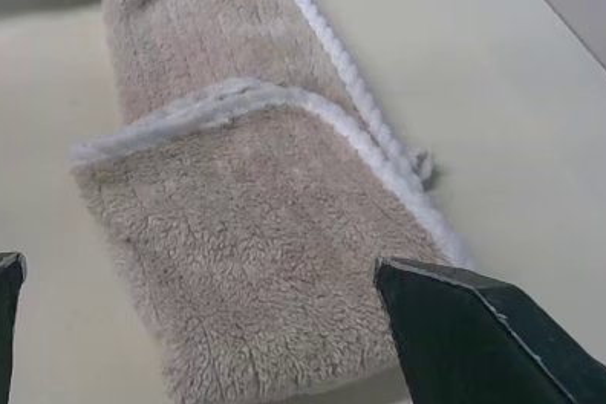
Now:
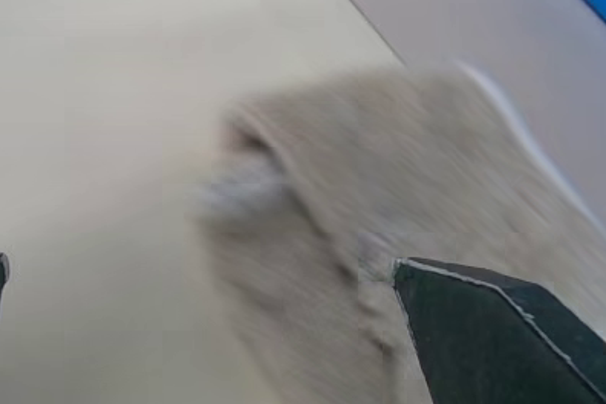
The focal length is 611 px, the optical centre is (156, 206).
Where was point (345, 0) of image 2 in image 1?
out of view
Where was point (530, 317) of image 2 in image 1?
on the gripper
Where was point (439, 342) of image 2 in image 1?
on the gripper
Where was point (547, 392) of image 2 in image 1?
on the gripper
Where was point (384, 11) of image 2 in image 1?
out of view
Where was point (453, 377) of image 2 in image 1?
on the gripper
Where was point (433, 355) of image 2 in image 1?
on the gripper
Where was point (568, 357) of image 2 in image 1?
on the gripper
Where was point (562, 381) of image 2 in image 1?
on the gripper
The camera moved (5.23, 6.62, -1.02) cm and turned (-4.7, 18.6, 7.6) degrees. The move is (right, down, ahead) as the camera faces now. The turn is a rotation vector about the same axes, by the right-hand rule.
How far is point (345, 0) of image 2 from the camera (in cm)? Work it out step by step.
Same point in image 1: out of view, so can't triangulate
Estimated depth ≈ 33.1 cm
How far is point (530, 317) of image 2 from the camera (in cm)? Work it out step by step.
Same point in image 1: it moves with the camera, so can't triangulate
Estimated depth ≈ 7.1 cm
